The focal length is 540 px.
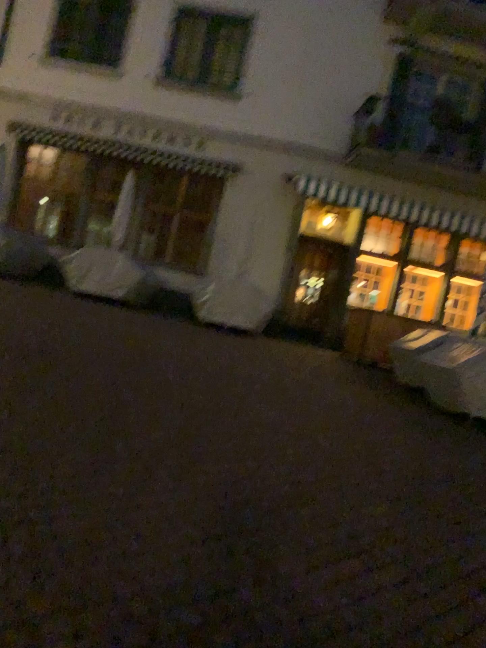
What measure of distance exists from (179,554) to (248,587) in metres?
0.33

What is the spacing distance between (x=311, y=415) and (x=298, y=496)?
56.2 inches

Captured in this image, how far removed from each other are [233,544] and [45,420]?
140 cm

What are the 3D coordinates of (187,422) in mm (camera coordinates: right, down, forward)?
(-389, 750, 3820)

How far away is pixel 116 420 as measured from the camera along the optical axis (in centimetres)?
344

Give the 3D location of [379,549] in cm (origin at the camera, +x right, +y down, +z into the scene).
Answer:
(70, 118, 274)

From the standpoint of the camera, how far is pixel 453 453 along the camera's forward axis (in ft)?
14.2

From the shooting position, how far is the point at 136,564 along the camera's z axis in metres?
2.14

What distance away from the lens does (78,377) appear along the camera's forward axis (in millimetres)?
3896

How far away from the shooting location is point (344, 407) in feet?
16.1

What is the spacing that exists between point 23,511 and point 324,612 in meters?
1.30

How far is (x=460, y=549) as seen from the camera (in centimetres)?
281

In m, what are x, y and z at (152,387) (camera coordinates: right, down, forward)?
(-0.70, 0.54, 4.17)

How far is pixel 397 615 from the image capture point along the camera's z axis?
2199mm

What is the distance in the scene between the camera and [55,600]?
5.99ft

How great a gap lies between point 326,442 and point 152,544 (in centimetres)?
194

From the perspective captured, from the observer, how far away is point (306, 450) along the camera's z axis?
12.3 feet
